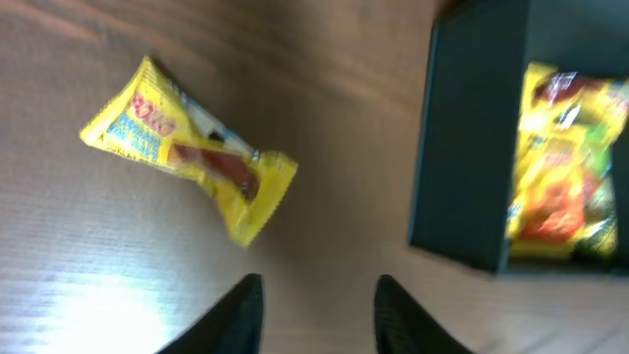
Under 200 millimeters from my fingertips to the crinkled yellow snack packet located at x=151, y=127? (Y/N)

Y

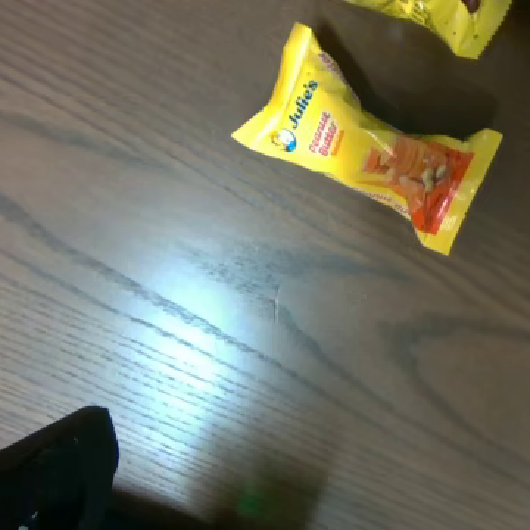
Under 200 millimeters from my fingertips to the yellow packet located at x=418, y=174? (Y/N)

Y

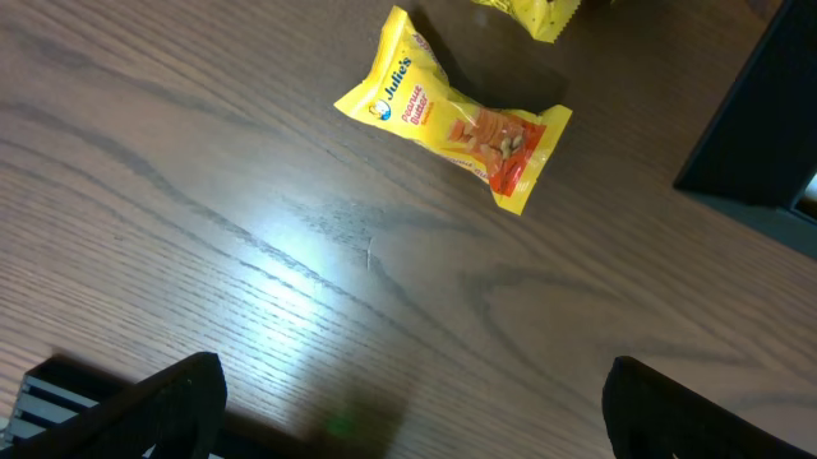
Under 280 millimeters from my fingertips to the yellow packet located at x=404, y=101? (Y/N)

Y

